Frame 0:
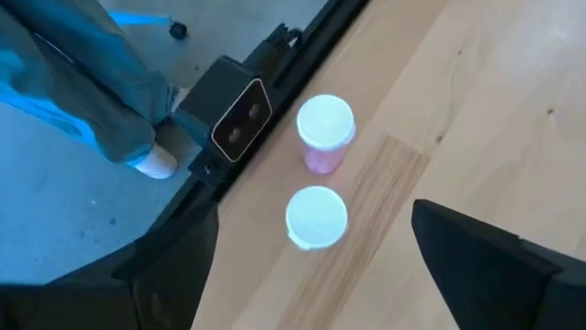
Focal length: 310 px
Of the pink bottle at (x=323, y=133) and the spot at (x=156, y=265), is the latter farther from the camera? No
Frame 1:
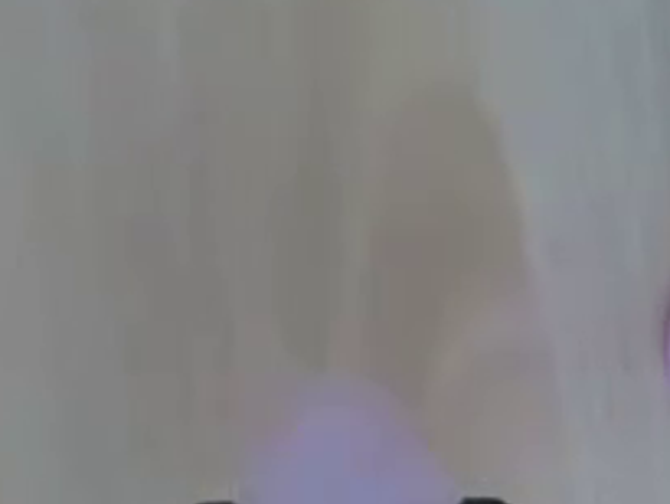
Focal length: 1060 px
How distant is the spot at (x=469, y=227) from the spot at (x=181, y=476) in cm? 6.0
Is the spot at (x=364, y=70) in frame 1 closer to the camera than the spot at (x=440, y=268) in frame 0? No
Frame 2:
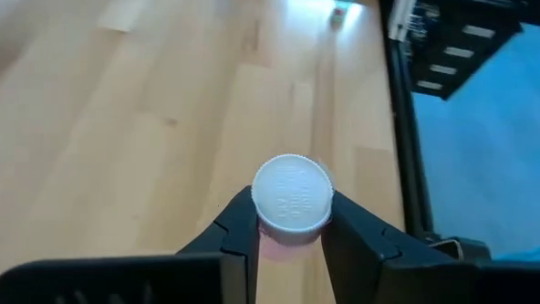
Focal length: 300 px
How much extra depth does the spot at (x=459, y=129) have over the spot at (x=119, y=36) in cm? 109.1
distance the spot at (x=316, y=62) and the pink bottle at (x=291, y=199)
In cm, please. 32.1
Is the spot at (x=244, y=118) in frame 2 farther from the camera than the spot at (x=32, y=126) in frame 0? No
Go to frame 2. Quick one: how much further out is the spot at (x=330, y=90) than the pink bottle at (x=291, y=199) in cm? 26.7
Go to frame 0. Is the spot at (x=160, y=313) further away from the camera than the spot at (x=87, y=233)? No
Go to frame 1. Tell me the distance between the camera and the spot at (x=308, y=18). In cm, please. 16.1
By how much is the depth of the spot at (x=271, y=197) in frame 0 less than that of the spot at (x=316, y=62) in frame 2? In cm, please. 18.1
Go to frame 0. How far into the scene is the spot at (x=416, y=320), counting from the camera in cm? 17.3
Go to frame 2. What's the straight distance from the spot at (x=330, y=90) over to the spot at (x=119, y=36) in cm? 26.4
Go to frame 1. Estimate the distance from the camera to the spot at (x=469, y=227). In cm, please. 16.7
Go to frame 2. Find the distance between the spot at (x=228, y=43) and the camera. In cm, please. 37.5
